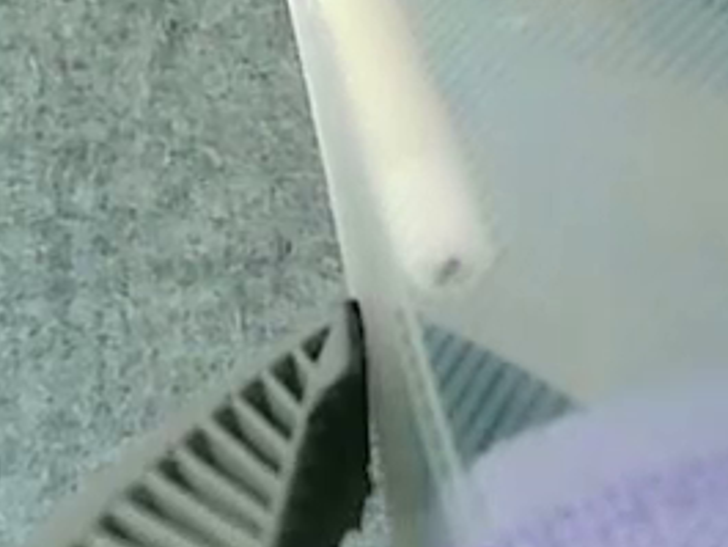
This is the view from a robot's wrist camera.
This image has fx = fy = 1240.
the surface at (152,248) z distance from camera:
27.3 cm
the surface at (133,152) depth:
27.0 cm
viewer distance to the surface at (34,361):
27.9 cm
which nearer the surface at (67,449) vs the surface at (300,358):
the surface at (300,358)
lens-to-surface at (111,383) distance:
27.8 cm
